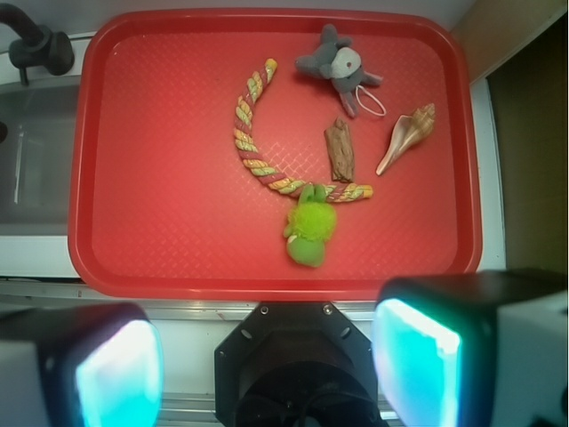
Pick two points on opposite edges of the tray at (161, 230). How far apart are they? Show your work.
Real span ≈ 40.5 cm
Opposite edges: (75, 155), (475, 155)
Span in the image = 475 − 75 = 400 px
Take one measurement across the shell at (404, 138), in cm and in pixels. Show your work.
Real span ≈ 2.6 cm
Opposite edges: (394, 126), (411, 146)
Span in the image = √((411 − 394)² + (146 − 126)²) = 26 px
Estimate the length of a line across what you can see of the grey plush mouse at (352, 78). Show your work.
Real span ≈ 9.1 cm
Opposite edges: (317, 48), (383, 106)
Span in the image = √((383 − 317)² + (106 − 48)²) = 88 px
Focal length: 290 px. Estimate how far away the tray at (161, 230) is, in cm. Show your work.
Depth = focal length × real span ÷ span in the image = 290 × 40.5 ÷ 400 = 29.4 cm
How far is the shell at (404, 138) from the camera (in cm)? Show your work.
Depth = focal length × real span ÷ span in the image = 290 × 2.6 ÷ 26 = 29.0 cm
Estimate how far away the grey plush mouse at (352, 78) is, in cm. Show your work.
Depth = focal length × real span ÷ span in the image = 290 × 9.1 ÷ 88 = 30.0 cm
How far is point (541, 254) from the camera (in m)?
0.256
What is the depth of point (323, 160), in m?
0.301
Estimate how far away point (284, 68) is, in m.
0.311
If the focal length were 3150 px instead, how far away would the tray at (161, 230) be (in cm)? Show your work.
Depth = focal length × real span ÷ span in the image = 3150 × 40.5 ÷ 400 = 318.9 cm
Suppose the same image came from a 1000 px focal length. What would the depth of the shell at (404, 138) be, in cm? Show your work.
Depth = focal length × real span ÷ span in the image = 1000 × 2.6 ÷ 26 = 100.0 cm
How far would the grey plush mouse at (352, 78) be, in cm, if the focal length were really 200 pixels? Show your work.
Depth = focal length × real span ÷ span in the image = 200 × 9.1 ÷ 88 = 20.7 cm
